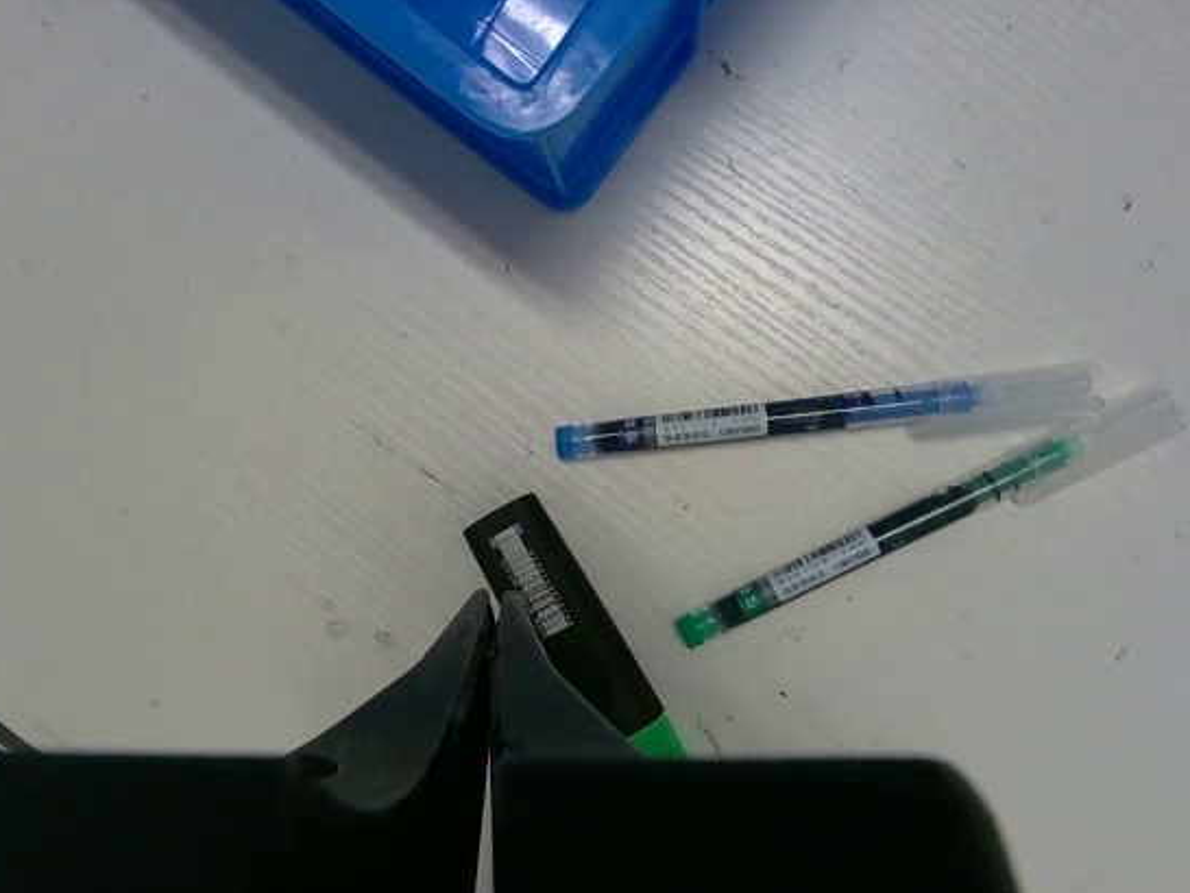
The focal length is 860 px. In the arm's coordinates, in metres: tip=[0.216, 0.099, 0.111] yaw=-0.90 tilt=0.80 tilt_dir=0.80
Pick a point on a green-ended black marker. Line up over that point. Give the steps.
Green-ended black marker: at (517, 545)
Spot straight below the gripper: (553, 545)
Error right in the image ≈ -0.011 m
Error up in the image ≈ -0.001 m
Image right, in the arm's axes = (cos(yaw), sin(yaw)) = (cos(-0.90), sin(-0.90)) = (0.622, -0.783)
Image up, in the arm's axes = (-sin(yaw), cos(yaw)) = (0.783, 0.622)
Move = error right * image right + error up * image up = -0.011 * (0.622, -0.783) + (-0.001) * (0.783, 0.622) = (-0.008, 0.008) m
Target = tip + move = (0.216, 0.099) + (-0.008, 0.008) = (0.208, 0.107) m
Length of the move = sqrt((-0.008)^2 + 0.008^2) = 0.011 m
Lined up before the move (within 0.02 m)? 0.011 < 0.02, so yes
